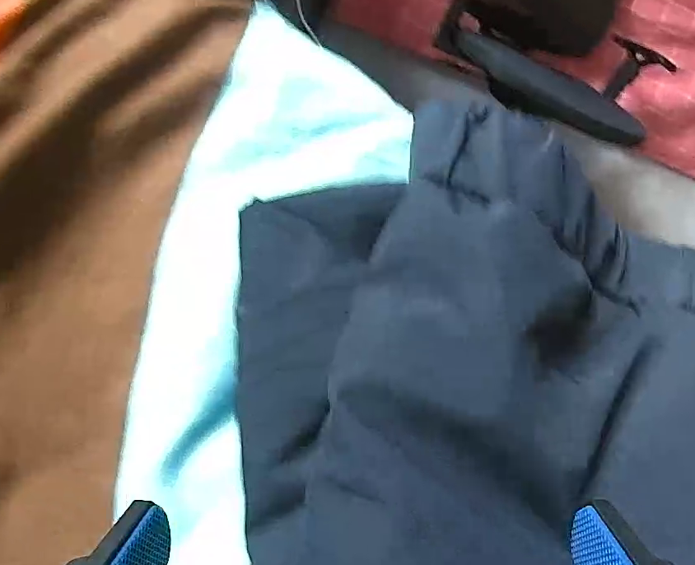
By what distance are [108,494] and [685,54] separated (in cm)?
182.0

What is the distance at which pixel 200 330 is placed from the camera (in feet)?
0.548

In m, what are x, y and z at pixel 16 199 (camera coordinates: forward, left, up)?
(0.163, 0.125, 0.036)

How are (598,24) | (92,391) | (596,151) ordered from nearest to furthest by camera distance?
1. (92,391)
2. (598,24)
3. (596,151)

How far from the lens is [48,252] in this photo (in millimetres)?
166

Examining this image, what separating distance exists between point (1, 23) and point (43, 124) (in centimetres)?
12.9

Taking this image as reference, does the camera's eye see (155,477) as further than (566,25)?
No

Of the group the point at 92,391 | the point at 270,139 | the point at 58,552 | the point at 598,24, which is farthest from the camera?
the point at 598,24

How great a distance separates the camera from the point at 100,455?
14.3 cm

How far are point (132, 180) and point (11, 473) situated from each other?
118 millimetres

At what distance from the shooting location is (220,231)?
185 mm

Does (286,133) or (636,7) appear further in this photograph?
(636,7)

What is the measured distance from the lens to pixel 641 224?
5.521 ft

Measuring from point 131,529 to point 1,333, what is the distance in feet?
0.337

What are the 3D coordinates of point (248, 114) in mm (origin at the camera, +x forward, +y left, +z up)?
(216, 44, 76)

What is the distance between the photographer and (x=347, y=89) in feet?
0.835

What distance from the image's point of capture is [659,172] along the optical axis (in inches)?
61.03

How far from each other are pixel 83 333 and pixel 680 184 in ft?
6.378

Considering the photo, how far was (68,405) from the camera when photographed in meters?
0.148

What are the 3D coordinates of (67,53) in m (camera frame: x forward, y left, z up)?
(0.204, 0.135, 0.117)

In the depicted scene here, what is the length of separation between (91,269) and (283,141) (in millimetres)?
97

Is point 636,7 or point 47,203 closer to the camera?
point 47,203

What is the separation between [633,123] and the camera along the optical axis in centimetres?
108.3
